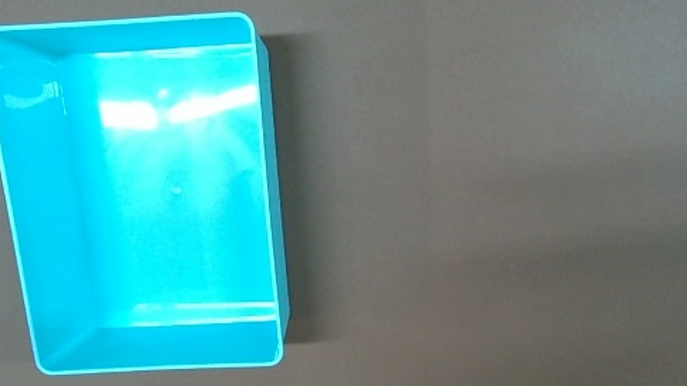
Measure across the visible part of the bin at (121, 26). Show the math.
Physical span ≈ 32.3 cm
Edges: (119, 21), (150, 370)
Span in the image = √((150 - 119)² + (370 - 21)²) = 350 px
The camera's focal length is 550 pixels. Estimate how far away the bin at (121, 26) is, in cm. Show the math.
Depth = focal length · physical span / span in the image = 550 · 32.3 / 350 = 50.8 cm
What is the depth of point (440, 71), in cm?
57.2
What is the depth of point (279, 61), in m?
0.570
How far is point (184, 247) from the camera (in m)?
0.609
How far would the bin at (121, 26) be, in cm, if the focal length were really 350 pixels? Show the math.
Depth = focal length · physical span / span in the image = 350 · 32.3 / 350 = 32.3 cm
